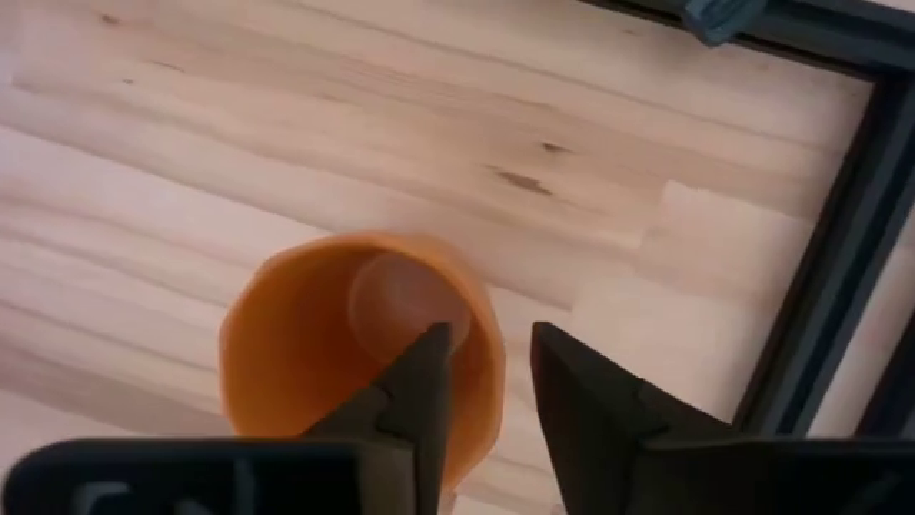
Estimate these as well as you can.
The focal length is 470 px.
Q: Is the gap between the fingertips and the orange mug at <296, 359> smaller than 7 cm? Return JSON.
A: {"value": false}
